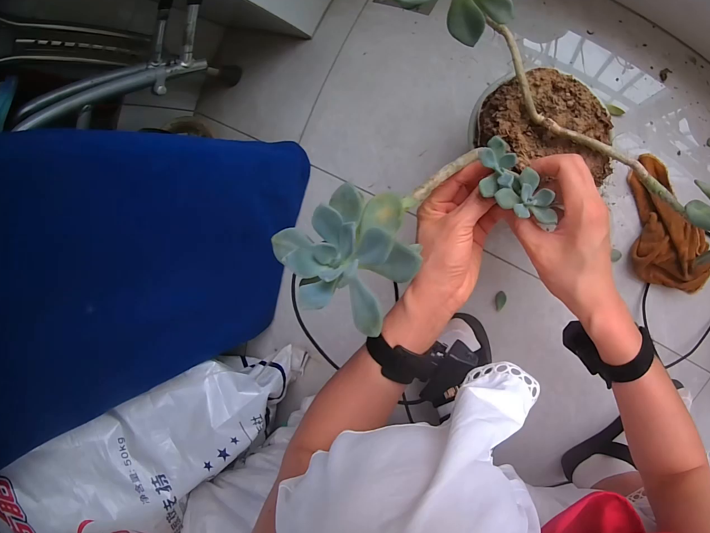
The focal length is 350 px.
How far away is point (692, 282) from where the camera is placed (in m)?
0.30

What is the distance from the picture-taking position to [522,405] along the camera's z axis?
224 millimetres

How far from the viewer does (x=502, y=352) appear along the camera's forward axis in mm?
461

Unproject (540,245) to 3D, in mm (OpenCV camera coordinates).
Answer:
(147, -17, 247)

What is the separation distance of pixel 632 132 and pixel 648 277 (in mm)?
1428

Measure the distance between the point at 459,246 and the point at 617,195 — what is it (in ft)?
0.88

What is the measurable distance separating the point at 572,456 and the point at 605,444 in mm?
79

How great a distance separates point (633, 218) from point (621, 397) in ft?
0.83

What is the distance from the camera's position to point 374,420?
314mm

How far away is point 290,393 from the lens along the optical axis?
0.65 metres

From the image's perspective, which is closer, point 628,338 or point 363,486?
point 363,486

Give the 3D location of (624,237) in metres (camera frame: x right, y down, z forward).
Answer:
(0.352, -0.039, 0.353)

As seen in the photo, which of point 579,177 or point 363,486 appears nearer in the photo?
point 363,486

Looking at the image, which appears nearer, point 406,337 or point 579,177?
point 579,177

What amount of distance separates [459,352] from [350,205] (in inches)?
7.55

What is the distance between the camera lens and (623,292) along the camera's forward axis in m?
0.37

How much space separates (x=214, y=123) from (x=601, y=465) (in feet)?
2.96

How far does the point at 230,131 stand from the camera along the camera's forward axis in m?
0.59

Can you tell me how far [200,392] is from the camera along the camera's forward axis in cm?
47.6

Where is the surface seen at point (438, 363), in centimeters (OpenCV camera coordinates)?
(7.9, 9.5, 32.0)

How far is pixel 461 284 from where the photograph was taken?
0.983 ft
